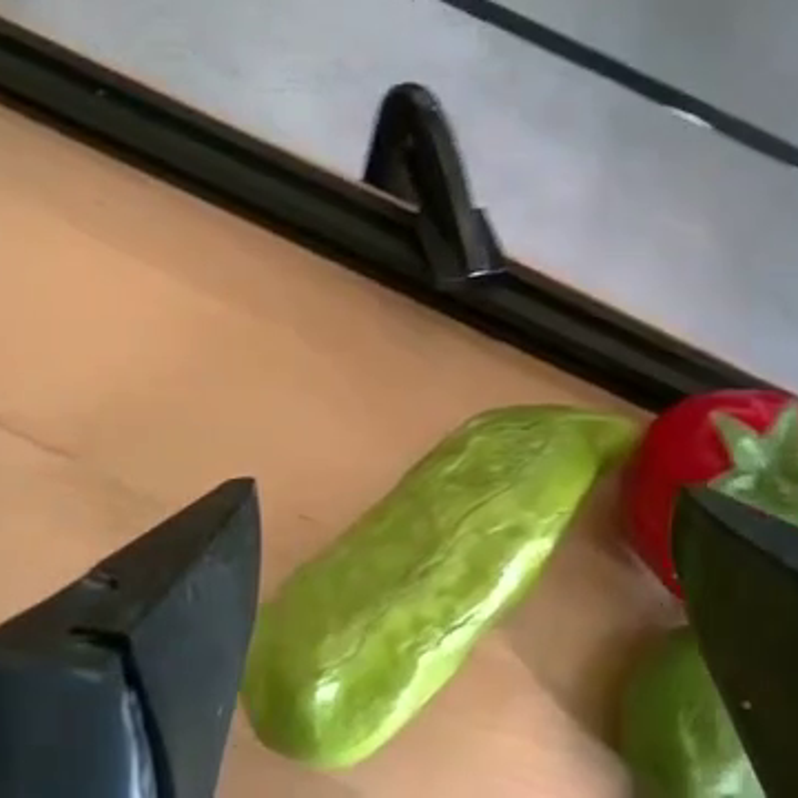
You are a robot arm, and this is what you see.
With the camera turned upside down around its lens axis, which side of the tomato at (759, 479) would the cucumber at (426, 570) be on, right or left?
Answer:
Right.
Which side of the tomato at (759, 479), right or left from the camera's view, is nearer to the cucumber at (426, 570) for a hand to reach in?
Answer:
Left.
